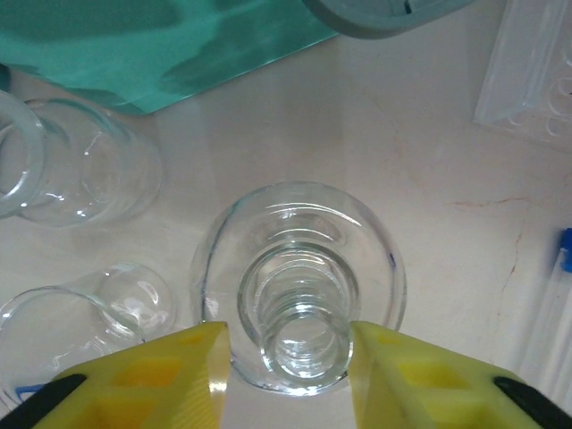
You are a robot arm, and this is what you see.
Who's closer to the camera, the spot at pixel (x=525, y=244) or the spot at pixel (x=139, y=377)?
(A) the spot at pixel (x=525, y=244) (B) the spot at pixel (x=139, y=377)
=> B
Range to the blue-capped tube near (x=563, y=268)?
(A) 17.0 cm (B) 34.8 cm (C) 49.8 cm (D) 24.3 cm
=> A
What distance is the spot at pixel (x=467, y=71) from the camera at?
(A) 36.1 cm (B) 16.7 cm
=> B
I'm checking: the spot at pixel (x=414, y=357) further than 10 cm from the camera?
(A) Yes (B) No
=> B
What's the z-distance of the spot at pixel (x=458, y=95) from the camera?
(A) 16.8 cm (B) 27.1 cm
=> A
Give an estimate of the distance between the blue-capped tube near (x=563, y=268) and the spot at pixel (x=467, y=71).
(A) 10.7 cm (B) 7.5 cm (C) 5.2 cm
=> A
